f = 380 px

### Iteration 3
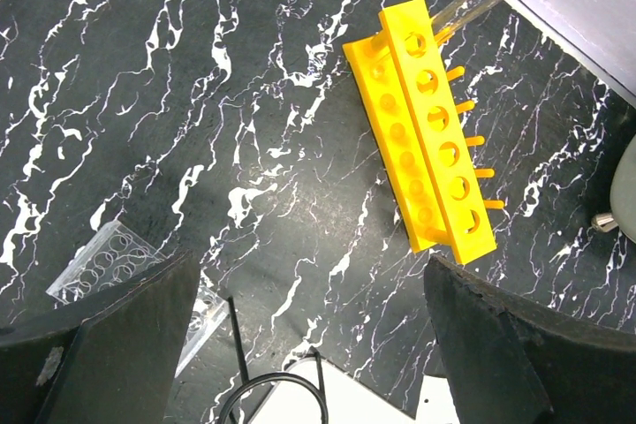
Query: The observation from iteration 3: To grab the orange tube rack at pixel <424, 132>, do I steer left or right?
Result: right

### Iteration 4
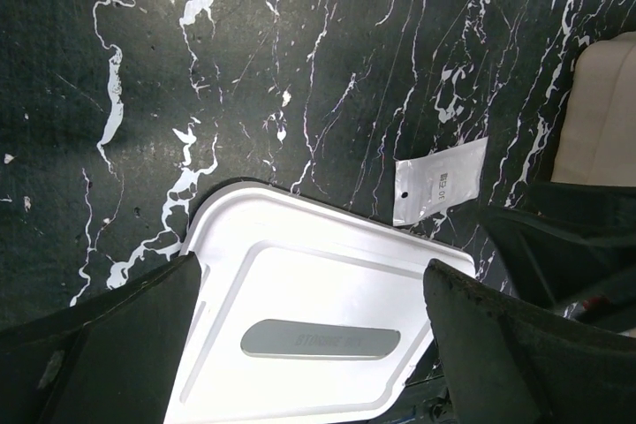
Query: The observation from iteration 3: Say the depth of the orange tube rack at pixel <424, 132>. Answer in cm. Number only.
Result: 32.2
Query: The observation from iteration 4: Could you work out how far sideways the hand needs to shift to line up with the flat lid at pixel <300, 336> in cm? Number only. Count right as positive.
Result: -0.9
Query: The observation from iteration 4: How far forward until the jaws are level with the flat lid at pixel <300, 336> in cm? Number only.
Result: 3.9
